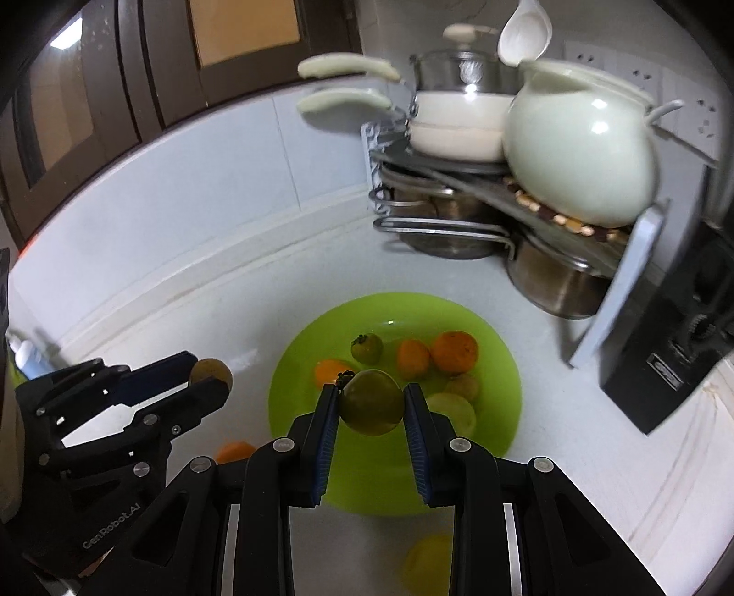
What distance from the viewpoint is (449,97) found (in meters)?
0.236

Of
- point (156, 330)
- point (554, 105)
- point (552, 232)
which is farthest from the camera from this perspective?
point (156, 330)

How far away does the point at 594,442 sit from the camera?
0.568ft

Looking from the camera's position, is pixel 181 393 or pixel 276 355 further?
pixel 276 355

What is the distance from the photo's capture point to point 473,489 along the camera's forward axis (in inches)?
2.27

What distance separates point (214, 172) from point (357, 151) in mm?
228

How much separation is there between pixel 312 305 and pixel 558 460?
0.309 meters

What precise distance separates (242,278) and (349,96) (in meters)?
0.304

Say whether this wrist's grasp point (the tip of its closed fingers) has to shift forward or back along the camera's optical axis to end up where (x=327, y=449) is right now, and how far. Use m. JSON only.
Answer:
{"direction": "back", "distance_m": 0.044}

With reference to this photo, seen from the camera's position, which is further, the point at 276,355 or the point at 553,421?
the point at 276,355

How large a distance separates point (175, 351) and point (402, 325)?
29.7 centimetres

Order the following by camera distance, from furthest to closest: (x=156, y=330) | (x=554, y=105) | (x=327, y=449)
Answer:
1. (x=156, y=330)
2. (x=554, y=105)
3. (x=327, y=449)

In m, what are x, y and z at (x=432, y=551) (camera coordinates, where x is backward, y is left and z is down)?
(-0.120, -0.036, 0.139)

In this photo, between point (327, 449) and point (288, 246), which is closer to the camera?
point (327, 449)

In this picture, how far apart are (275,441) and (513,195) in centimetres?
26.3

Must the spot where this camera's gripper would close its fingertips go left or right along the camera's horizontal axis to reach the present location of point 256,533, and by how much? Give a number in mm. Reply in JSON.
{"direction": "left", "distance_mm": 26}

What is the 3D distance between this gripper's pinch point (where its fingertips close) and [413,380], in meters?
0.121

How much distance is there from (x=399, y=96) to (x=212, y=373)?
45.4 centimetres

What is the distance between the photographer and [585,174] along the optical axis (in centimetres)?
13.8

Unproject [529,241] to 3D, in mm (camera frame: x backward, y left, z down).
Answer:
(-257, -166, -77)

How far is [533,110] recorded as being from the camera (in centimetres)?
14.5

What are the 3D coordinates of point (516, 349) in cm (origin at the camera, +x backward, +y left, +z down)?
(-25.8, -14.6, 3.5)

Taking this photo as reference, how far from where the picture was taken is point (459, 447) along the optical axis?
0.075 m

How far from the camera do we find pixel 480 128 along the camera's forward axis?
240mm

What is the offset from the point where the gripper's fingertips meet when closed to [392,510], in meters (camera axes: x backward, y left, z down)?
(-0.030, -0.013, 0.097)

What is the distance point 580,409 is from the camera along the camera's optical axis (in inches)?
7.81

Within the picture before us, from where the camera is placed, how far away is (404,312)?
0.292m
